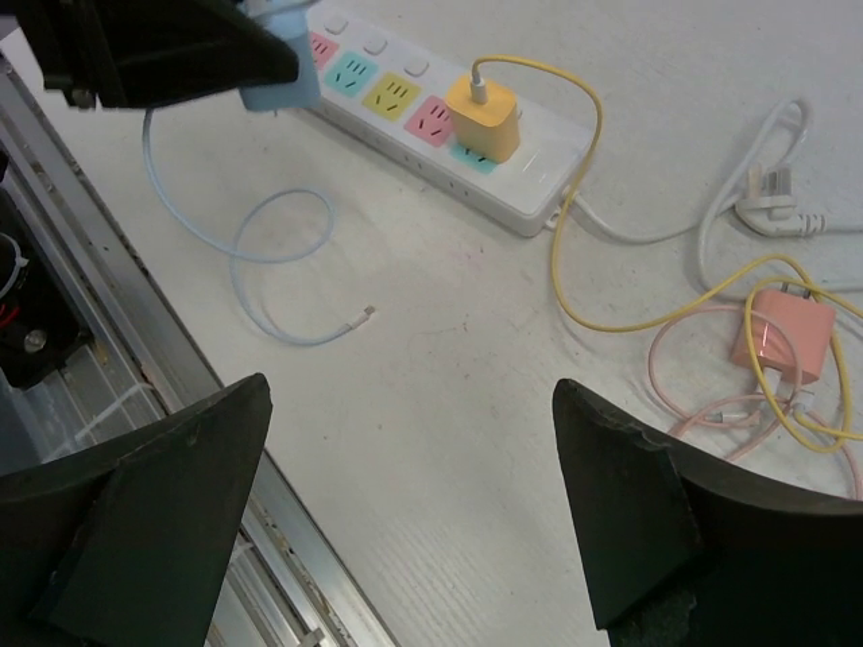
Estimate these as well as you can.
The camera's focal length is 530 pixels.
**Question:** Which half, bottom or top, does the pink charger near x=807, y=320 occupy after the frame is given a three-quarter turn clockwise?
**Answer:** top

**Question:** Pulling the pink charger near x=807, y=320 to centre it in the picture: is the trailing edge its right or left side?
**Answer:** right

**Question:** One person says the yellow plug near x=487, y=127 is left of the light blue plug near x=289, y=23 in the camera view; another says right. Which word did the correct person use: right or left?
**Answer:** right

